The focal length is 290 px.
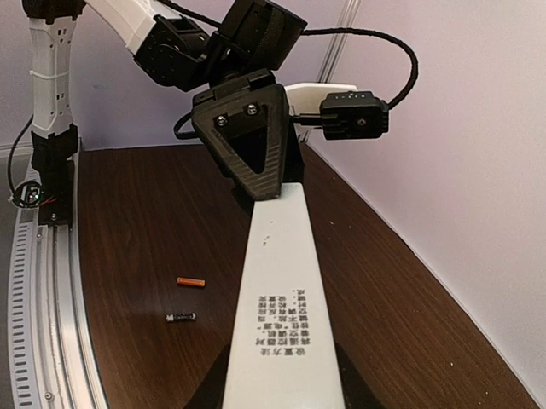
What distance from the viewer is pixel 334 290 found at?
0.508 m

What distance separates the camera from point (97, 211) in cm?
47.4

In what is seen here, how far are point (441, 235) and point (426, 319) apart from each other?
223 mm

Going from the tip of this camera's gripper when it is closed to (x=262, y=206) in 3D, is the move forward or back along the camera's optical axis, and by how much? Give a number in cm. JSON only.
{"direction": "forward", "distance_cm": 5.7}

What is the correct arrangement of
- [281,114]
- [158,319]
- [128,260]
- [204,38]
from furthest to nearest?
[128,260] > [158,319] > [204,38] > [281,114]

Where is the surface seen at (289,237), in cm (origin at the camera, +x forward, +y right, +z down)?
(12.1, 0.5, 1.5)

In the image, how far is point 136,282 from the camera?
0.398 m

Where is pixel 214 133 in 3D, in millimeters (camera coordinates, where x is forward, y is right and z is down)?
(179, -40, -44)

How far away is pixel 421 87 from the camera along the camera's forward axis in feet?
2.061

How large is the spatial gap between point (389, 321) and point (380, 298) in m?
0.054

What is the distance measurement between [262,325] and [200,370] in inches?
12.88

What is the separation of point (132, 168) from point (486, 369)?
2.957ft

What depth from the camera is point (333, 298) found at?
19.40 inches

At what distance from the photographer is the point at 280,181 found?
6.26 inches

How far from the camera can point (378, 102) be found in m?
0.197

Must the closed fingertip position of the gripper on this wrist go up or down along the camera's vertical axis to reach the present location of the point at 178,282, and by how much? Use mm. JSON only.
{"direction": "down", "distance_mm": 69}

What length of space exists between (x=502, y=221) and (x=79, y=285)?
80.8cm

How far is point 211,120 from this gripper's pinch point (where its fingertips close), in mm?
148

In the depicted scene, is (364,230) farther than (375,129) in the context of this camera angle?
Yes

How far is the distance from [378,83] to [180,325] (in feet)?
2.491

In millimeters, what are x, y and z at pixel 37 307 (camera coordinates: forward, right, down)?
(297, -342, 150)

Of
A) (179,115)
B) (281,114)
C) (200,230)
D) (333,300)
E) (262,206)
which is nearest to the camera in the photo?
(262,206)

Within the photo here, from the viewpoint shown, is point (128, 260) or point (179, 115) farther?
point (179, 115)

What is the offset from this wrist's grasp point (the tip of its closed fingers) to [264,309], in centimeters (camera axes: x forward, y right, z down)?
(-0.8, -0.5, -2.2)

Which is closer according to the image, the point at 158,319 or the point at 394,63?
the point at 158,319

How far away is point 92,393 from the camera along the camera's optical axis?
0.819 ft

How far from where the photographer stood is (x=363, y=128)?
0.707ft
